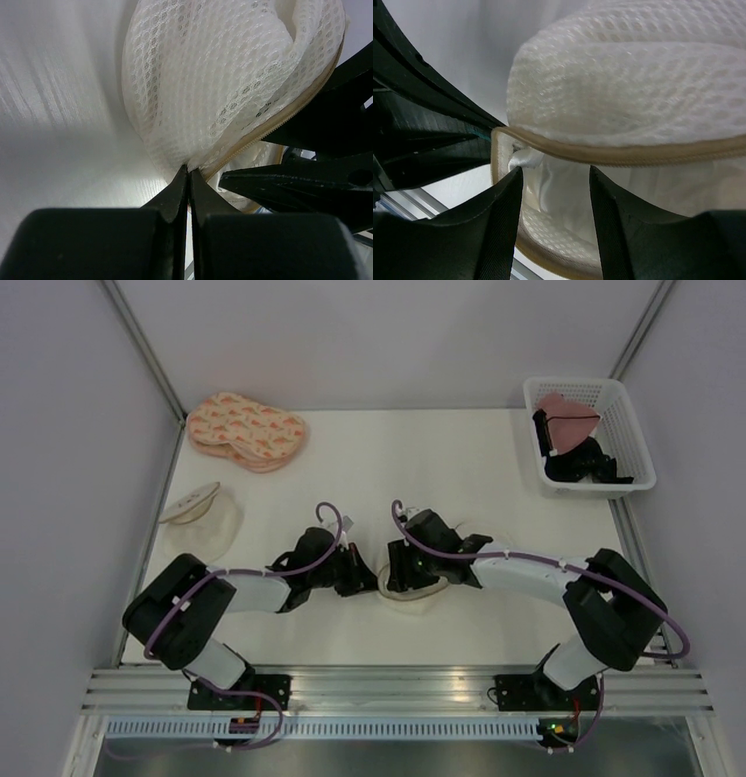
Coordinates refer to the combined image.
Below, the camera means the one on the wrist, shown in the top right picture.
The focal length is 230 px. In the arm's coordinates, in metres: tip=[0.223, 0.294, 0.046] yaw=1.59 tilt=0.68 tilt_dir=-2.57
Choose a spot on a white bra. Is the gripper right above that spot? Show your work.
White bra: at (559, 187)
Spot straight below the gripper: (557, 169)
Error right in the picture ≈ 0.002 m
Error up in the picture ≈ -0.011 m
Picture right, in the arm's axes = (cos(yaw), sin(yaw)) = (cos(1.59), sin(1.59)) = (-0.019, 1.000)
Picture up, in the arm's axes = (-sin(yaw), cos(yaw)) = (-1.000, -0.019)
Move = error right · picture right + error up · picture up = 0.002 · (-0.019, 1.000) + (-0.011) · (-1.000, -0.019) = (0.011, 0.002) m
New position = tip + move = (0.223, 0.294) + (0.011, 0.002) = (0.234, 0.296) m
Length of the move = √(0.011² + 0.002²) = 0.011 m
Lined up (within 0.02 m)? 0.011 < 0.02, so yes
